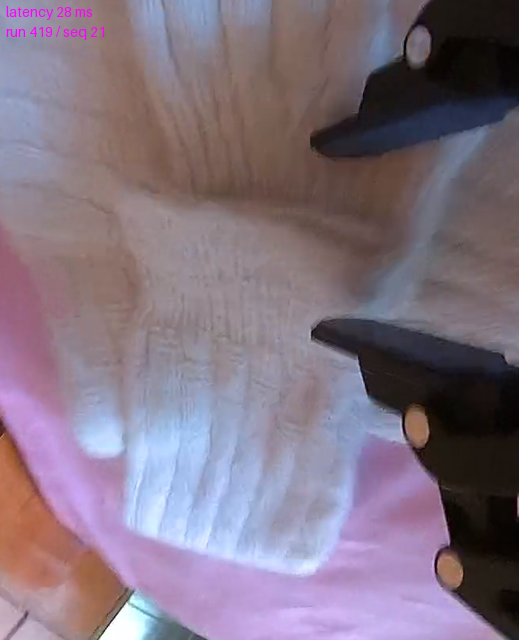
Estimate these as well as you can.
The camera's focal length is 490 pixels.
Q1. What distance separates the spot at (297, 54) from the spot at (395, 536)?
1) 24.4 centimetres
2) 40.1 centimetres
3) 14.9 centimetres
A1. 1

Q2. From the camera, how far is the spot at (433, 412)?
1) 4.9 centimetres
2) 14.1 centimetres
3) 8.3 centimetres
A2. 3

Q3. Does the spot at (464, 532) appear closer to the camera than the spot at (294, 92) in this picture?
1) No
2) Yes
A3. 2

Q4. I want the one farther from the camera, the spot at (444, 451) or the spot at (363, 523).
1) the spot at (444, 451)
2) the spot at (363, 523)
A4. 2

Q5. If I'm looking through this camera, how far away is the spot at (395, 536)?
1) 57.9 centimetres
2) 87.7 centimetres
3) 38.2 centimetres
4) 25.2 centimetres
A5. 4

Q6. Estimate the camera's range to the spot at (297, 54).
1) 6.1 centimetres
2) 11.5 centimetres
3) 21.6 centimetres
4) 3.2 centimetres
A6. 2

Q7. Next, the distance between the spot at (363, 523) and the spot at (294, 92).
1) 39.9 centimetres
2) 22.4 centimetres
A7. 2

